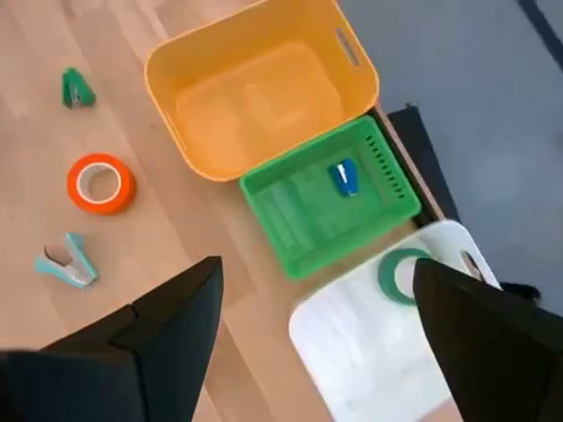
Check the distance from my fingertips to the green tape roll located at (400, 276). Measure in metres. A rough figure will do.
0.32
